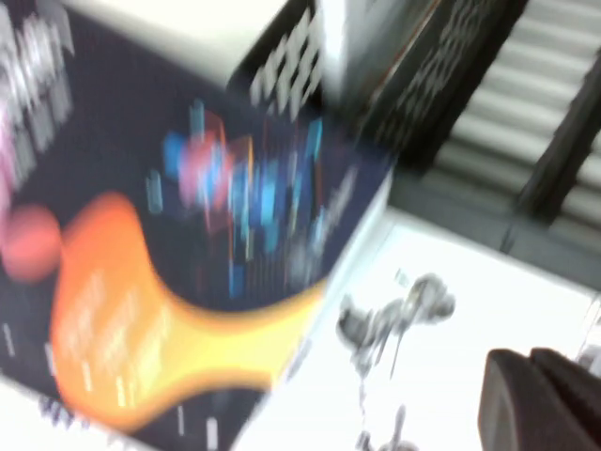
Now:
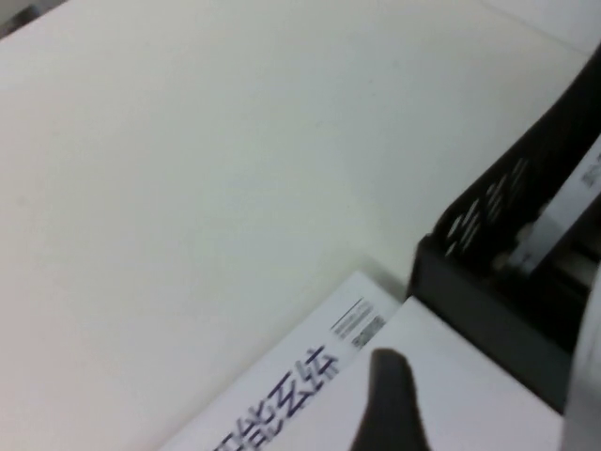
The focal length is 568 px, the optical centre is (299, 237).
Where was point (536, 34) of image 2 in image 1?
out of view
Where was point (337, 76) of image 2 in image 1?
out of view
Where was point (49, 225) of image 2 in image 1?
out of view
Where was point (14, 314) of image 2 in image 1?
out of view
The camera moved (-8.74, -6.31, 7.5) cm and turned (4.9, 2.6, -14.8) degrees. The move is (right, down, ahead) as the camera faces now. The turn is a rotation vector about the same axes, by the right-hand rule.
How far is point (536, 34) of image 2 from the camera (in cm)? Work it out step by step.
Same point in image 1: out of view, so can't triangulate
Depth by eye ≈ 43.8 cm
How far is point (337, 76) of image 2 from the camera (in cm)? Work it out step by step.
Same point in image 1: out of view, so can't triangulate
Depth by eye ≈ 42.5 cm
